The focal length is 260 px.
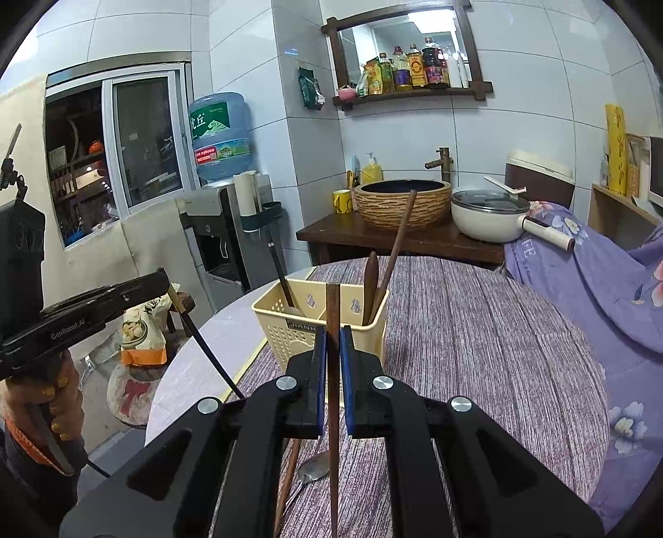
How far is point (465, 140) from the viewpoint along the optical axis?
2.967 feet

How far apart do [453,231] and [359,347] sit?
28.16 inches

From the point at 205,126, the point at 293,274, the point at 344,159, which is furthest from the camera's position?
the point at 344,159

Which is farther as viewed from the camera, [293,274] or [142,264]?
[142,264]

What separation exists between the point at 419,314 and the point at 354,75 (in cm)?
120.6

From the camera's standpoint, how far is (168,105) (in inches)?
35.05

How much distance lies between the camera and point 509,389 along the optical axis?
25.7 cm

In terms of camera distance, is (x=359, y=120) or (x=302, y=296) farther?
(x=359, y=120)

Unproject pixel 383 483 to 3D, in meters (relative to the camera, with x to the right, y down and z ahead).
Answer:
(0.056, 0.230, 0.194)

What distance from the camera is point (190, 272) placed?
1.135 metres

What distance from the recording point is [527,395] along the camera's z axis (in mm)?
237

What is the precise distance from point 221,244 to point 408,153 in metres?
0.950

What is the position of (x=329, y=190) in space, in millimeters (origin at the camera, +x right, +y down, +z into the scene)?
(-8, -367, 1196)

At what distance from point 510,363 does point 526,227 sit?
1.552 ft

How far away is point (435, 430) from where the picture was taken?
0.064 meters

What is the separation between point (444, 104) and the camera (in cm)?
87.4

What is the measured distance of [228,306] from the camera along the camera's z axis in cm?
56.9

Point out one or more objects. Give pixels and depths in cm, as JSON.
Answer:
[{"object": "reddish-brown wooden chopstick", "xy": [332, 306], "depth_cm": 12.1}]
